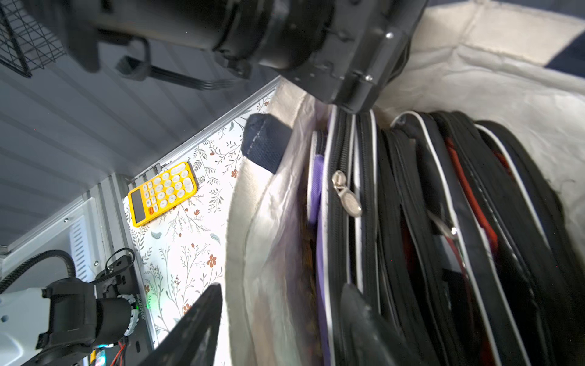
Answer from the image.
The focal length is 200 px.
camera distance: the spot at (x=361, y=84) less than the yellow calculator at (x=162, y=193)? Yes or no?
yes
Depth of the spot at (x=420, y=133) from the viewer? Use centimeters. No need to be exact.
18 centimeters
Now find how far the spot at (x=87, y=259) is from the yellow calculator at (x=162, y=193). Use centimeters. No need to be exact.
19 centimeters
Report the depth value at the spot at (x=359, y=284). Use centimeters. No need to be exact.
14 centimeters
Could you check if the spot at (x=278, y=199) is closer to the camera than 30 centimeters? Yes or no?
yes
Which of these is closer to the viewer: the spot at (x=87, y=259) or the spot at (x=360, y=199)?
the spot at (x=360, y=199)
